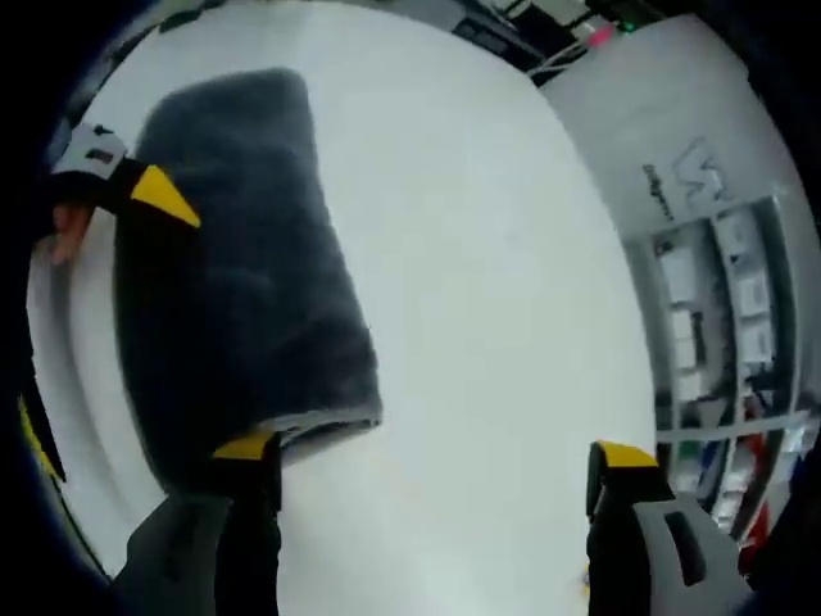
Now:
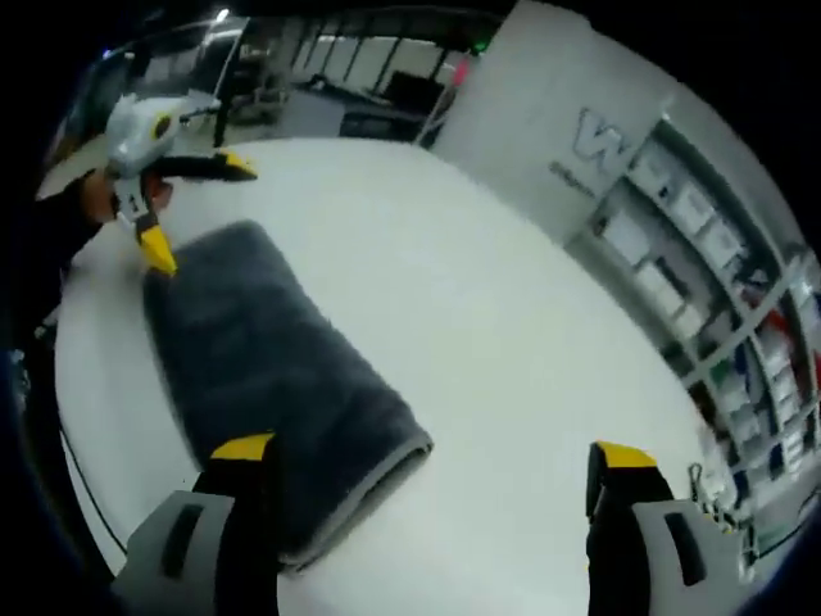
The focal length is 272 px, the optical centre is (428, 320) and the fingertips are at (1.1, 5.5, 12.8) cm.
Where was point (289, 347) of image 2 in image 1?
[268, 238]
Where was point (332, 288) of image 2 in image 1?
[357, 187]
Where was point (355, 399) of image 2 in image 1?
[317, 328]
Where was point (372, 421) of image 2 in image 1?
[323, 361]
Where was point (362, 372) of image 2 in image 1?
[338, 294]
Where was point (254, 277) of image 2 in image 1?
[266, 136]
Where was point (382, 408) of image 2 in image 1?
[343, 351]
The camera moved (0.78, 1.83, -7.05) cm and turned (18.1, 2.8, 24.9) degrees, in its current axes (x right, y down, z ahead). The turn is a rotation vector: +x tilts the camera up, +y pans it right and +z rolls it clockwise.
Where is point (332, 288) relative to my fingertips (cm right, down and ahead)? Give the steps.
Match in image 1: (357, 187)
Lens distortion: too large to triangulate
Estimated depth: about 31.8 cm
Right of the camera: about -11.8 cm
Down from the camera: about -4.0 cm
Offset = (right, down, depth) - fingertips = (-11.8, -4.0, 31.8) - (1.1, 5.5, 12.8) = (-12.9, -9.5, 19.0) cm
If I closed now, would that point be between the fingertips? no
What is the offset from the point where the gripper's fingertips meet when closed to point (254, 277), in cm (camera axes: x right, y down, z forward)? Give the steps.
Match in image 1: (266, 136)
Lens distortion: too large to triangulate
Estimated depth: about 23.9 cm
Right of the camera: about -18.1 cm
Down from the camera: about -4.5 cm
Offset = (right, down, depth) - fingertips = (-18.1, -4.5, 23.9) - (1.1, 5.5, 12.8) = (-19.2, -10.0, 11.1) cm
If I closed now, would that point be between the fingertips? no
